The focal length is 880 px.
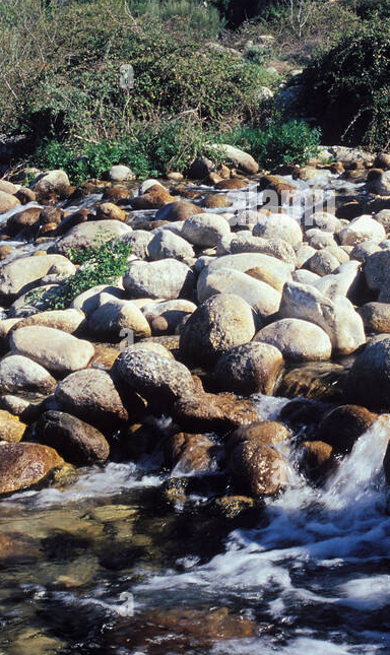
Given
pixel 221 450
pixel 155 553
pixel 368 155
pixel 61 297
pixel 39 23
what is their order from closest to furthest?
pixel 155 553
pixel 221 450
pixel 61 297
pixel 368 155
pixel 39 23

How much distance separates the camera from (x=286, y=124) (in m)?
15.2

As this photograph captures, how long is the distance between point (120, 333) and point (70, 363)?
78 centimetres

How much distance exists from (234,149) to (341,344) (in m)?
8.39

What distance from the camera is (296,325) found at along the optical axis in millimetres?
6575

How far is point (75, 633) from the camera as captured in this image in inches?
156

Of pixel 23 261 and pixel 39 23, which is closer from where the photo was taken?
pixel 23 261

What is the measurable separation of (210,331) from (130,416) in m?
1.01

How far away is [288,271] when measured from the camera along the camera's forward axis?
7.90 metres

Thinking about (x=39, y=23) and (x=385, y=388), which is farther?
(x=39, y=23)

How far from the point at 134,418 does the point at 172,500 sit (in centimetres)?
98

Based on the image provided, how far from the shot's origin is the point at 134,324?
7.33 m

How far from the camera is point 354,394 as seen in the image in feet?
18.3

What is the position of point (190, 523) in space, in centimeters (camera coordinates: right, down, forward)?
(-2, 105, 486)

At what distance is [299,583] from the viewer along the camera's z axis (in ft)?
14.0

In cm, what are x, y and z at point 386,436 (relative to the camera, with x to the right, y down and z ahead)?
(111, 63, 507)

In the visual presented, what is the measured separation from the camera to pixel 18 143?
54.5 feet

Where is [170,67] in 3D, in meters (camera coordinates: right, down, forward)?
(-0.45, -4.68, 15.60)

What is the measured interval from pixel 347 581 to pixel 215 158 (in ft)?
35.1

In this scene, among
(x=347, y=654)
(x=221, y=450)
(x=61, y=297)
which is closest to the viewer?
(x=347, y=654)

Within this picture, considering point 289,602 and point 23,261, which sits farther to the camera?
point 23,261

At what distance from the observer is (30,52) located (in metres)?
17.7

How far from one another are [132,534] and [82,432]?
40.7 inches
